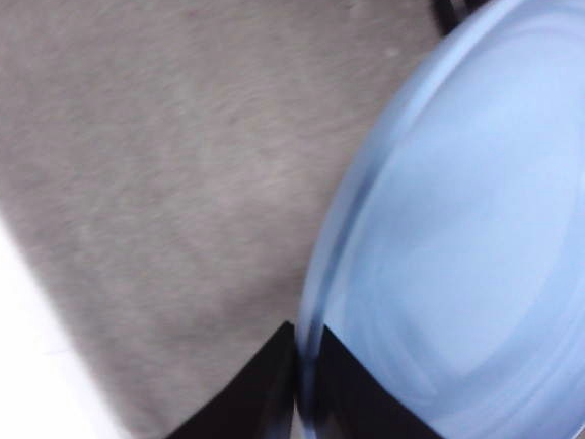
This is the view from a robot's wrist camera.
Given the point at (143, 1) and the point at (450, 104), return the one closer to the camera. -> The point at (450, 104)
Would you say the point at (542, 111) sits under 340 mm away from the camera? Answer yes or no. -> Yes
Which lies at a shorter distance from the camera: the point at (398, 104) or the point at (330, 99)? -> The point at (398, 104)
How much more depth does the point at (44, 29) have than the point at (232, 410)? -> 176 mm
